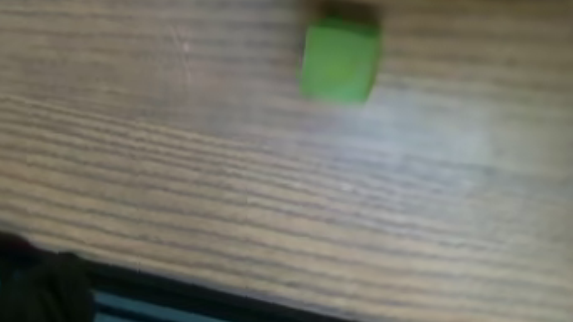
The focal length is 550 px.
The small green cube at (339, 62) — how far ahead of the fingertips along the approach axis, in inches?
4.5 in.

